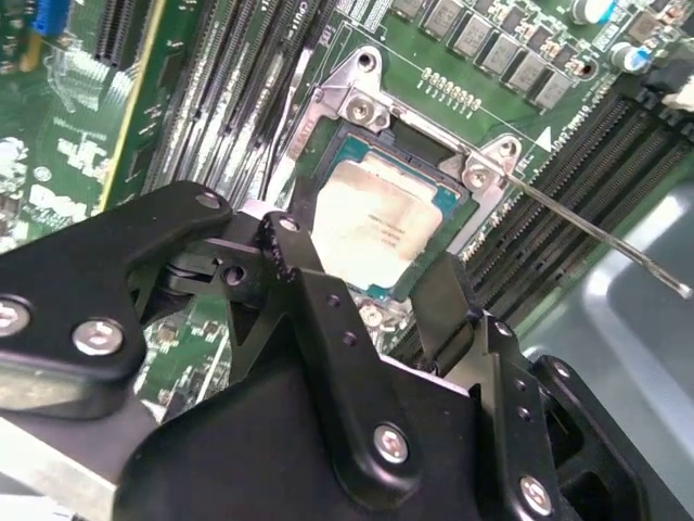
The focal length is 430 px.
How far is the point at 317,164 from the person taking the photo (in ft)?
0.49

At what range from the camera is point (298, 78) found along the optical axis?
0.14 m

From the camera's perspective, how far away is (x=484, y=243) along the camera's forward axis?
16.7 cm

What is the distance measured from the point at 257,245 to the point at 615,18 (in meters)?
0.13

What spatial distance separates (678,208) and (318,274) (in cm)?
14.5

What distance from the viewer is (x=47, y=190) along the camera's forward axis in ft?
0.51

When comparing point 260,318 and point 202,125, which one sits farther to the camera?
point 202,125

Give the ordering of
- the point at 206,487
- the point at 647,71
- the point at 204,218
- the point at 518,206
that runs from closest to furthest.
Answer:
the point at 206,487, the point at 204,218, the point at 647,71, the point at 518,206

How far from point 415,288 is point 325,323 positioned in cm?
8.2

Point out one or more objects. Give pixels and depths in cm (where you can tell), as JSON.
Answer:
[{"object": "thin retention lever", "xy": [566, 214]}, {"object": "cpu", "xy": [380, 223], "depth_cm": 15.5}]

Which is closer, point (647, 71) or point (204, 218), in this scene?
point (204, 218)

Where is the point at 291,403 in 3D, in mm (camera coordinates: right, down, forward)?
(-9, 24, 71)

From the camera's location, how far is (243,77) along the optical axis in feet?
0.44

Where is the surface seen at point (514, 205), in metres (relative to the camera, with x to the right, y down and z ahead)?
(0.063, -0.019, 0.160)

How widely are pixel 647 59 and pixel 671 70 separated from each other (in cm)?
1.0

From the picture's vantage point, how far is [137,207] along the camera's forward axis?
0.09 m

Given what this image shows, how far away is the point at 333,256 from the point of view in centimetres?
16.3

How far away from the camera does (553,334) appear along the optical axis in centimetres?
18.1
